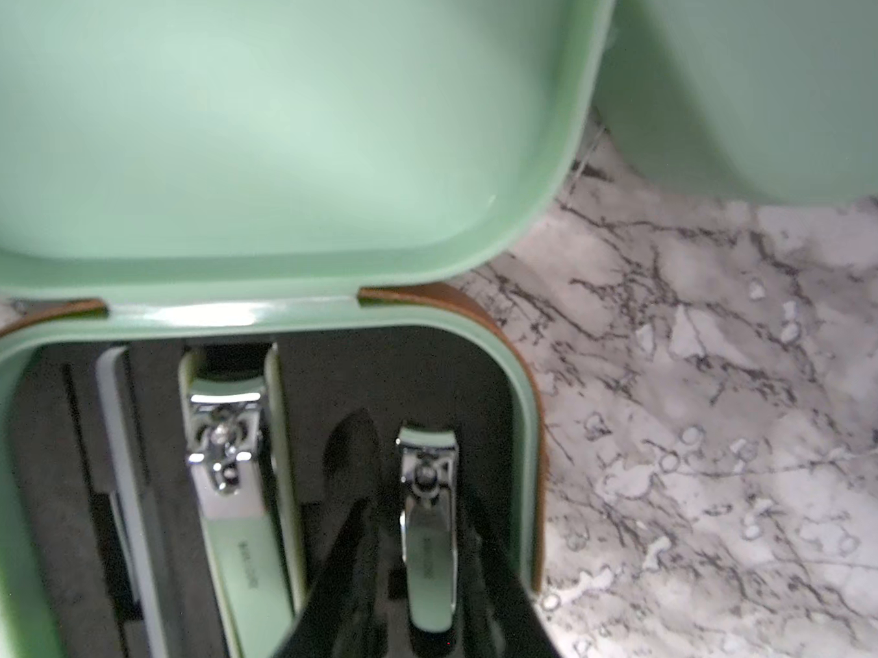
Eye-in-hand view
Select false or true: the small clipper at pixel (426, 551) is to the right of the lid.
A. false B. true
B.
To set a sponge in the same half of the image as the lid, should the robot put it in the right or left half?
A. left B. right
A.
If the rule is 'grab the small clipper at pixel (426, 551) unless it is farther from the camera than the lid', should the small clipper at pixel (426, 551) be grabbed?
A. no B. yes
A.
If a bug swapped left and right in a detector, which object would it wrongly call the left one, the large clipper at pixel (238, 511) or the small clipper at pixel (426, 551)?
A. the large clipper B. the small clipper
B.
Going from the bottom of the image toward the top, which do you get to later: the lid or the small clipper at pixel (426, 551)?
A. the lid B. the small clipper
A.
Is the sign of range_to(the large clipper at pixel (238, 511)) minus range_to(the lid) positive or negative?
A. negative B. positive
B.
